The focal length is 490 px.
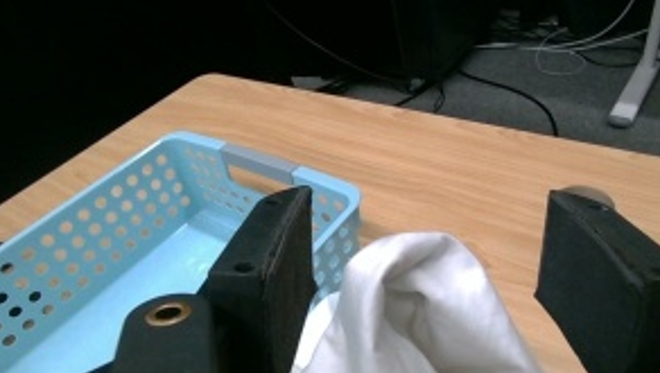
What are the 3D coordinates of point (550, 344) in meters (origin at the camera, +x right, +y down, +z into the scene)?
(0.140, 0.100, 0.296)

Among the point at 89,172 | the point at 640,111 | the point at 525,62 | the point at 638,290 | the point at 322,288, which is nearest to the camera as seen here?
the point at 638,290

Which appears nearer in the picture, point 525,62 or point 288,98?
point 288,98

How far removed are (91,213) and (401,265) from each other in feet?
0.99

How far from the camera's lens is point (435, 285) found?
195 millimetres

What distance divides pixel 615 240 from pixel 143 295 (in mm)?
392

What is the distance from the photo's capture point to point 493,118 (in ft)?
5.09

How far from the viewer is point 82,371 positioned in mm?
363

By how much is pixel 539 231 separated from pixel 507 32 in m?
1.82

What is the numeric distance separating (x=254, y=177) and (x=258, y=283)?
41.9 cm

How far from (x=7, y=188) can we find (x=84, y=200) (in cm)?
92.1

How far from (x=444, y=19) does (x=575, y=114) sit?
0.52 metres

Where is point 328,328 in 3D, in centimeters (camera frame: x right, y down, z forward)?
(0.0, 6.1, 21.3)

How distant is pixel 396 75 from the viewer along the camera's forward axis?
1656mm

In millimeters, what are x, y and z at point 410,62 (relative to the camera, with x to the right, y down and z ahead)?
(271, -413, 1619)

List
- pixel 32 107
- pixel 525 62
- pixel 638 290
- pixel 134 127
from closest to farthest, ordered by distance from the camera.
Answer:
pixel 638 290 < pixel 134 127 < pixel 32 107 < pixel 525 62

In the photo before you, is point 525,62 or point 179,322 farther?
point 525,62

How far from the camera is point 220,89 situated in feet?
2.22

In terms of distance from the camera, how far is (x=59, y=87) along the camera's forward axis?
118.9 centimetres

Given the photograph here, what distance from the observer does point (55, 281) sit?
0.39 metres

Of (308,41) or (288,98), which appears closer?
(288,98)

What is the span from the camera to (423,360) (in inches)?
7.72

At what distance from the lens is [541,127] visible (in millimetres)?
1466
